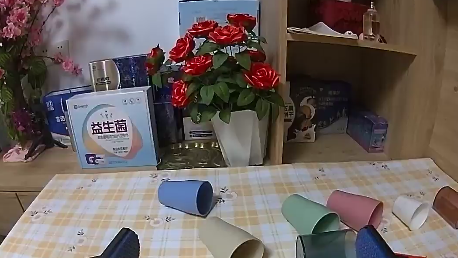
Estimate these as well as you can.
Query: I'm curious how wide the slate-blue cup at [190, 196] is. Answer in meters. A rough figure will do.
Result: 0.07 m.
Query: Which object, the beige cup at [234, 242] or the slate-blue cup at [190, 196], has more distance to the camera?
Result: The slate-blue cup.
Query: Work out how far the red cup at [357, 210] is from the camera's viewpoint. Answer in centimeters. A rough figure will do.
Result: 47 cm.
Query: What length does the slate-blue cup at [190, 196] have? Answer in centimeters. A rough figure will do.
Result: 12 cm.
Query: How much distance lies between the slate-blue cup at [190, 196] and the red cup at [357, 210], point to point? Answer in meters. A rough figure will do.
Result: 0.32 m.
